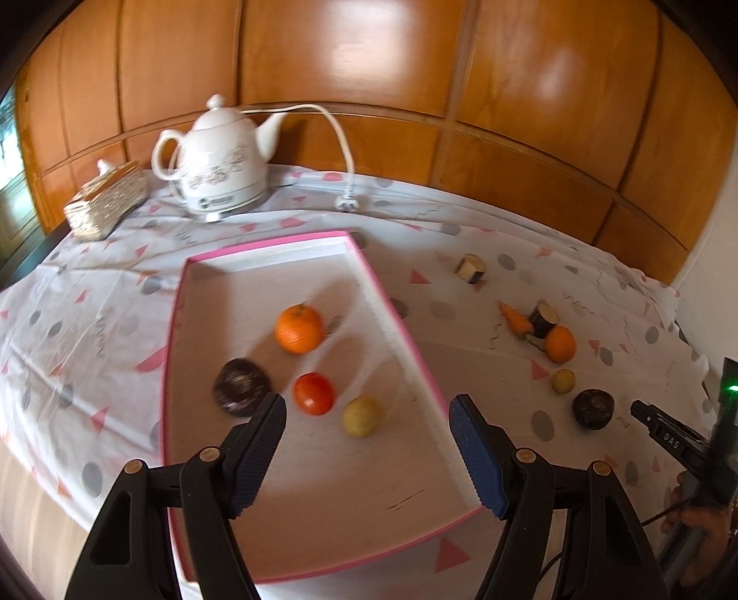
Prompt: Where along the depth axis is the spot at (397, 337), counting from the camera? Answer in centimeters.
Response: 23.0

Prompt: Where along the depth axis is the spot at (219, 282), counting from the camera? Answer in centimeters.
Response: 27.7

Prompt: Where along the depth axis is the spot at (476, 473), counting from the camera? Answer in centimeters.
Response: 7.7

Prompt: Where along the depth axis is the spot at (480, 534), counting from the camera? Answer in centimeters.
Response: 14.4

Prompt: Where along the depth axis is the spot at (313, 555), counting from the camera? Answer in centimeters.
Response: 12.8

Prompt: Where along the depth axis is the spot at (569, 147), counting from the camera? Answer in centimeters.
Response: 33.9

